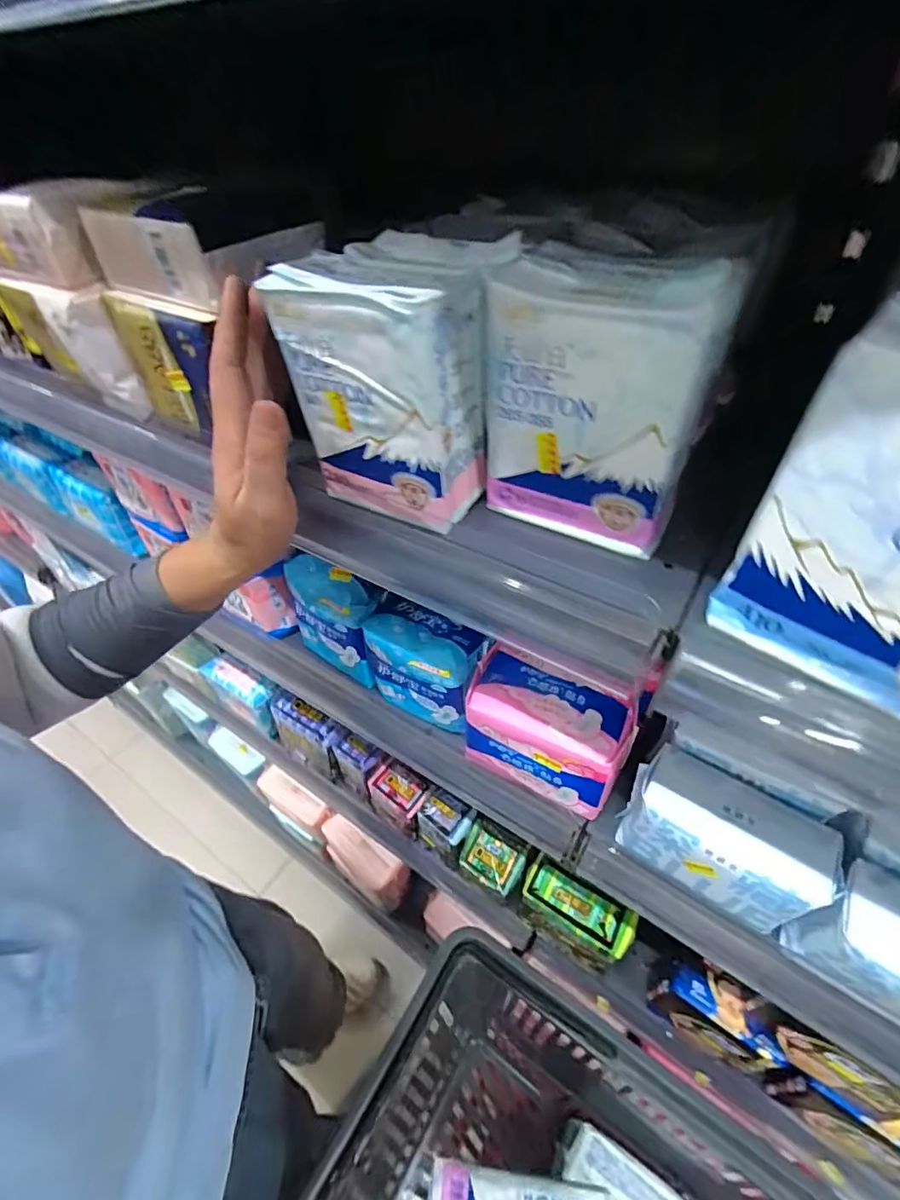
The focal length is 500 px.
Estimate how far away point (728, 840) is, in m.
0.32
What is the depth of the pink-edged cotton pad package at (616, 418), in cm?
25.4
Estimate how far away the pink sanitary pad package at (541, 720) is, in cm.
40.9
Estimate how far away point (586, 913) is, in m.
0.57
